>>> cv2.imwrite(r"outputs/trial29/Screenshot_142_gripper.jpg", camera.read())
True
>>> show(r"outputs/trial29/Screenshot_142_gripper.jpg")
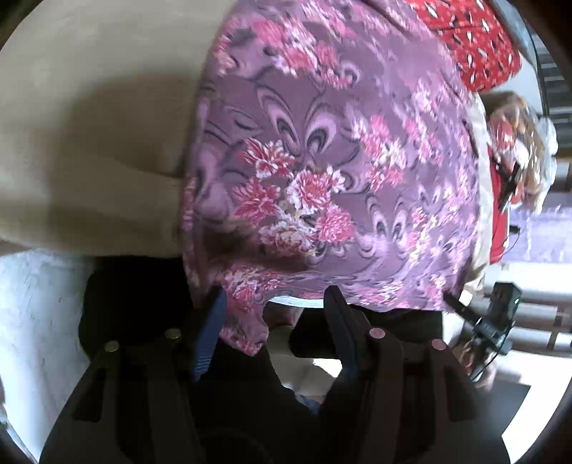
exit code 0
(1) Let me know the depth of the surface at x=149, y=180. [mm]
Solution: ~96 millimetres
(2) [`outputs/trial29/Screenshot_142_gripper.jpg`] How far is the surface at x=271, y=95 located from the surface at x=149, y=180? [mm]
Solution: ~80 millimetres
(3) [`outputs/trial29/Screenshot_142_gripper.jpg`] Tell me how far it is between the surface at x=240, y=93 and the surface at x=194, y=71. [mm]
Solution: ~31 millimetres
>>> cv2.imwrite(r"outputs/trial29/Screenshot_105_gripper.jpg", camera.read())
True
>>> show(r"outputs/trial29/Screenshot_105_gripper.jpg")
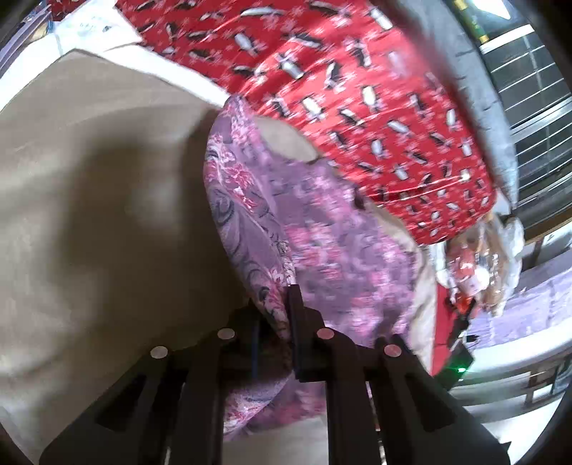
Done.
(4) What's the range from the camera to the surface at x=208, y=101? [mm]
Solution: ~209 millimetres
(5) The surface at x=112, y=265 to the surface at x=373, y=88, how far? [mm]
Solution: ~383 millimetres
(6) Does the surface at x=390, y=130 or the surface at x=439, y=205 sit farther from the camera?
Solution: The surface at x=439, y=205
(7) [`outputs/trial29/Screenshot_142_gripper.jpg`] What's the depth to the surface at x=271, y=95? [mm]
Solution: ~106 millimetres
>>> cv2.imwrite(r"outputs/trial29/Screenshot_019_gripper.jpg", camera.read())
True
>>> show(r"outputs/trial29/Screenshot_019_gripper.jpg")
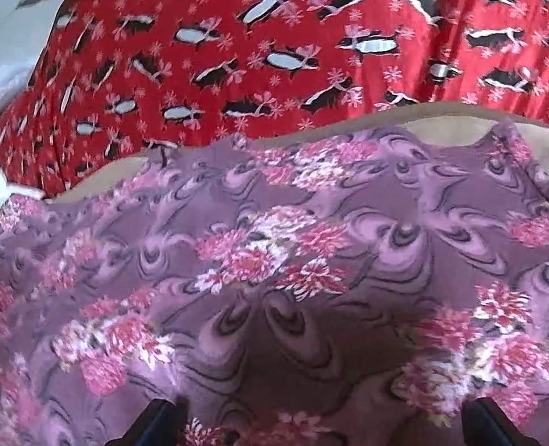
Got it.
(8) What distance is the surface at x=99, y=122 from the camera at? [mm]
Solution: ~416 millimetres
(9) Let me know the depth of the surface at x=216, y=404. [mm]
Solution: ~105 millimetres
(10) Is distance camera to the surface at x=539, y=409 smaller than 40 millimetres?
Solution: Nope
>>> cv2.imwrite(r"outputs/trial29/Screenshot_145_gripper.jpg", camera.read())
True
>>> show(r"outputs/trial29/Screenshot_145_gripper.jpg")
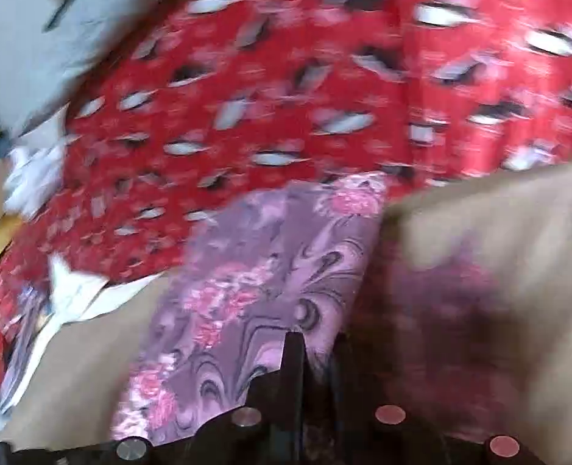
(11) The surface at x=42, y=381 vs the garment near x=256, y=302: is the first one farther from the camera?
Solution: Yep
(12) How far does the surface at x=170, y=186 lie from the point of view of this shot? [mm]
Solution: ~432 millimetres
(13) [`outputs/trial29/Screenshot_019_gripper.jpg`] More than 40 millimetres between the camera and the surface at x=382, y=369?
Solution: Yep
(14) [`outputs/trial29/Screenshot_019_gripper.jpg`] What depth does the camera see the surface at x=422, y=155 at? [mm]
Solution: ~168 millimetres
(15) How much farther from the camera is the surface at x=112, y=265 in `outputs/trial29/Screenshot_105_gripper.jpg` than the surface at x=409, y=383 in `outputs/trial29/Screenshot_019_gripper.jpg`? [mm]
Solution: 24 millimetres
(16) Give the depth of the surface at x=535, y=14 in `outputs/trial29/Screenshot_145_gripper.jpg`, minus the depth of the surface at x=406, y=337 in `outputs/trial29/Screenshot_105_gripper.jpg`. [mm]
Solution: -130 millimetres
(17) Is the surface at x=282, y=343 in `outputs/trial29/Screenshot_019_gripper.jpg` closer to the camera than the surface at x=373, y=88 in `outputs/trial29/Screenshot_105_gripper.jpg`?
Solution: Yep
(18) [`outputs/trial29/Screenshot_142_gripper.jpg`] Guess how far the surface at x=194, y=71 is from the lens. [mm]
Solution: ~92 millimetres
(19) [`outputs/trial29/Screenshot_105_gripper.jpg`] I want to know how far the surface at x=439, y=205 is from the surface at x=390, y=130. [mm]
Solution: ~258 millimetres
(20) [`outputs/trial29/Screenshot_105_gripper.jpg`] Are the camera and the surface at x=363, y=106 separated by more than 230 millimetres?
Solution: Yep
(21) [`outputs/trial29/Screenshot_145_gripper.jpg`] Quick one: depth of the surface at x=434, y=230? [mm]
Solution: ~226 millimetres
